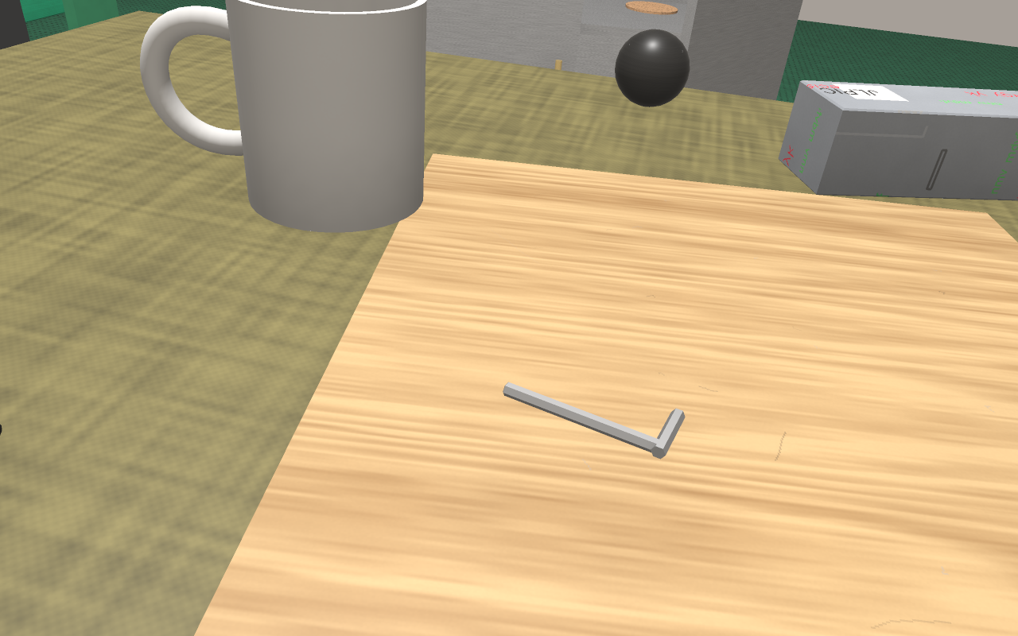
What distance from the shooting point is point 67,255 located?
257 mm

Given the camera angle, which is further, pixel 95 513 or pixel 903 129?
pixel 903 129

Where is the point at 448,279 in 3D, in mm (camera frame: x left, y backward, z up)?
(21, -261, 13)

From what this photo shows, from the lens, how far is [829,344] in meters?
0.244

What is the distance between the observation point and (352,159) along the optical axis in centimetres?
27.0

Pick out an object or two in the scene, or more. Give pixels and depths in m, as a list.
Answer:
- hex key (601,423): 0.198 m
- mug (312,105): 0.257 m

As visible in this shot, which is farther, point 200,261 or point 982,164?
point 982,164

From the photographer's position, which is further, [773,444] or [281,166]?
[281,166]

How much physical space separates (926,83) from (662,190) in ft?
11.470

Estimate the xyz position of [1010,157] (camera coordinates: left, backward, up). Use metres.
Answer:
(-0.231, -0.350, 0.074)

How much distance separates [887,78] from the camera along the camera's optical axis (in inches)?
128.42

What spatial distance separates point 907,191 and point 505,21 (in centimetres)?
98.5

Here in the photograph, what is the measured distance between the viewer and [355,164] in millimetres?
271

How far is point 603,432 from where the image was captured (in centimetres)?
19.8

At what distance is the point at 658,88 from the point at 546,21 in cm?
86.6

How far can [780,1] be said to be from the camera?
112.9 cm

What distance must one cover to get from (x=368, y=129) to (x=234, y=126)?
0.138 meters

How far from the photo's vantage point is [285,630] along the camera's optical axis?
0.475 feet
